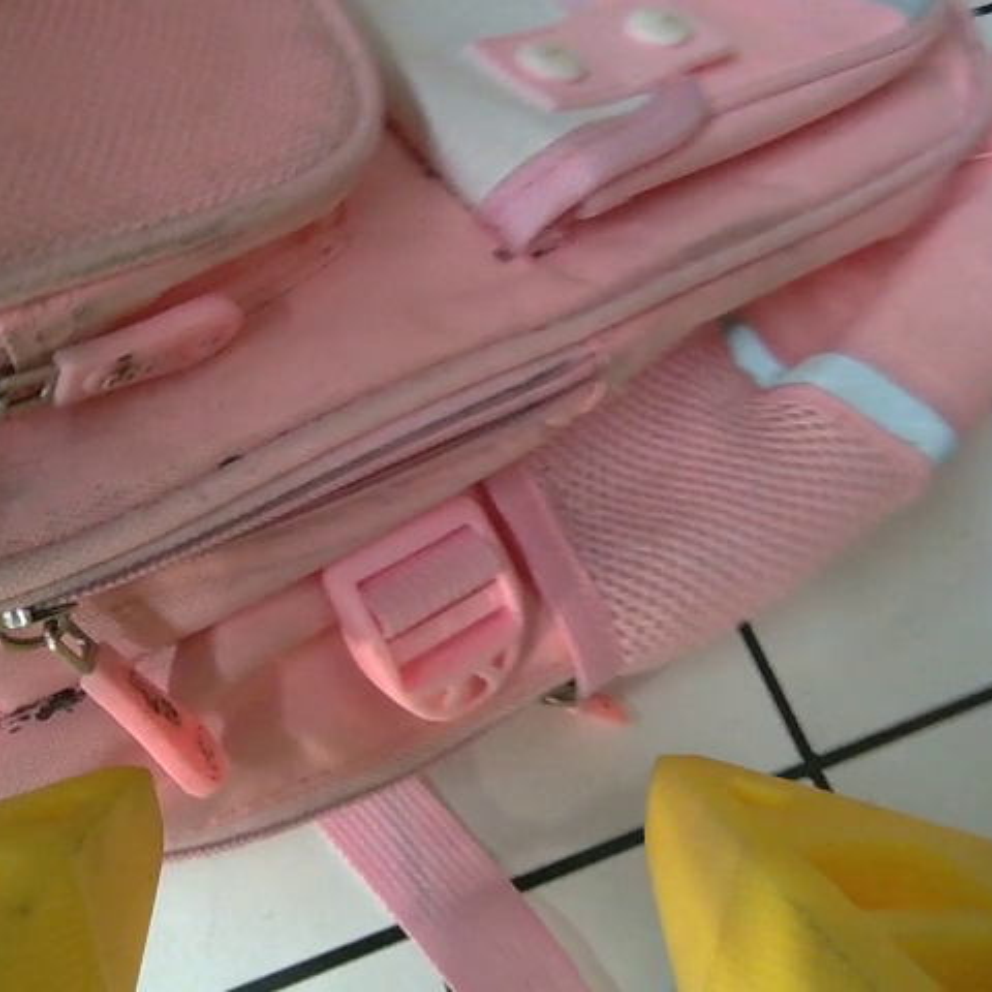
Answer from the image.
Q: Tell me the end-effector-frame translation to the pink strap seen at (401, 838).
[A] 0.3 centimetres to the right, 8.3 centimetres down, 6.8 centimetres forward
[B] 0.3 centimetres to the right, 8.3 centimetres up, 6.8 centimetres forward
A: [A]
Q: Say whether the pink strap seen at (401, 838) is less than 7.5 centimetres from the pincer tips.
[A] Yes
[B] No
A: [B]
